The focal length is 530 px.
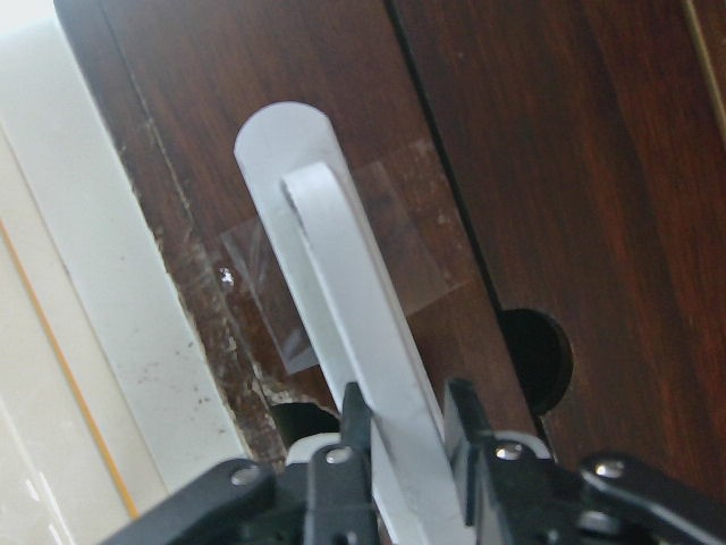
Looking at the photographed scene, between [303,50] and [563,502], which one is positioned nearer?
[563,502]

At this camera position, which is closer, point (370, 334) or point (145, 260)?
point (370, 334)

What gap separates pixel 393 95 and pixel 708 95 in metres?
0.11

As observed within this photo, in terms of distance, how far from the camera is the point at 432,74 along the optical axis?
16.8cm

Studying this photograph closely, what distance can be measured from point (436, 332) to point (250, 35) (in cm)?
10.8

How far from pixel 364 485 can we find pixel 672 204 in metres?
0.15

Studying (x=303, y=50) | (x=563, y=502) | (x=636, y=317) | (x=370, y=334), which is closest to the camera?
(x=563, y=502)

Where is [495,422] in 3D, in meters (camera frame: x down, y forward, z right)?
(0.051, 0.178, 0.041)

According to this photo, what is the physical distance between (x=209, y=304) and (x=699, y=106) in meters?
0.18

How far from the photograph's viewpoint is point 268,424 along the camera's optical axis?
0.17m

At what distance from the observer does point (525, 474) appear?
10.3 centimetres

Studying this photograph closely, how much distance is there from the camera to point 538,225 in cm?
17.6

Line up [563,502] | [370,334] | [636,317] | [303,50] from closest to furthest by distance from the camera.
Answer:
1. [563,502]
2. [370,334]
3. [303,50]
4. [636,317]

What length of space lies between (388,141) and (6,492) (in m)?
0.16

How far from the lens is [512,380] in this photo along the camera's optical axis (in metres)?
0.18

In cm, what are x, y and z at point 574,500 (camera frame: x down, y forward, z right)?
(4.4, 10.3, 3.9)

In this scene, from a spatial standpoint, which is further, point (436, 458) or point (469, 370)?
point (469, 370)

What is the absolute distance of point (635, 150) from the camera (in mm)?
179

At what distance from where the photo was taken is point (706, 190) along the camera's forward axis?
18.4 centimetres

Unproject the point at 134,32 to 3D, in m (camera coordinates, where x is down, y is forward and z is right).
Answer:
(-0.069, 0.153, -0.069)

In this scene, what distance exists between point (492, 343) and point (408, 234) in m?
0.05

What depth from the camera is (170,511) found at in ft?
0.30

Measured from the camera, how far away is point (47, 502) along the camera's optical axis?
0.535 feet
